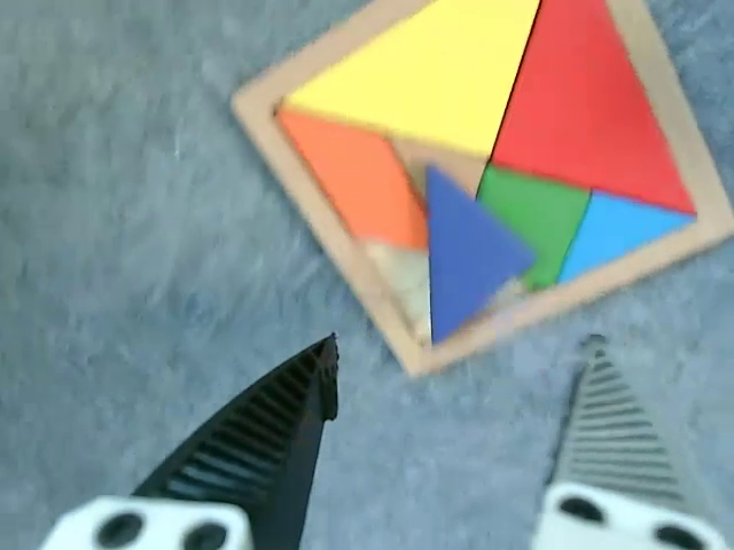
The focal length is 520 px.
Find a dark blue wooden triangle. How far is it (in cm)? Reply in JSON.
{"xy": [470, 258], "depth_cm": 17.3}
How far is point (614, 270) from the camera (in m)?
0.178
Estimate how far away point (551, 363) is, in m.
0.198
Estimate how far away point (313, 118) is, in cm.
16.4
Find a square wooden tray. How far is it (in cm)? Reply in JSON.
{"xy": [346, 245], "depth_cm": 18.0}
